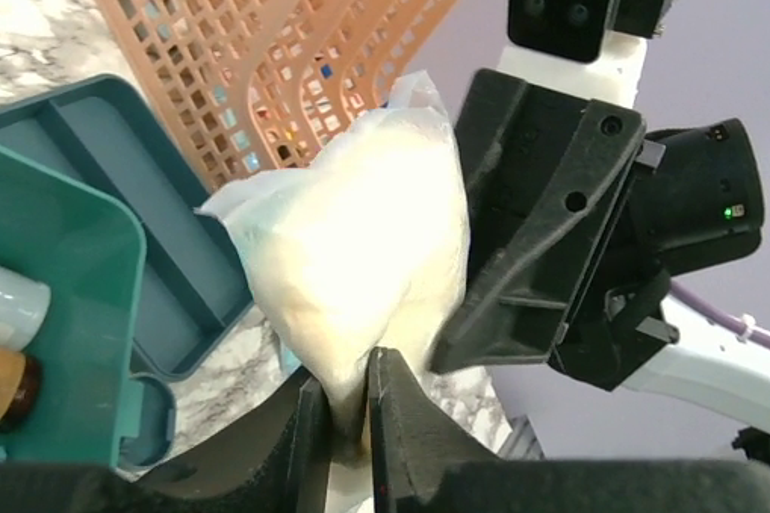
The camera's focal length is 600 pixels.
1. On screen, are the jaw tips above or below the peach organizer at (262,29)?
below
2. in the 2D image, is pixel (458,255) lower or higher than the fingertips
higher
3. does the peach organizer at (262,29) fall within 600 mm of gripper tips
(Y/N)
Y
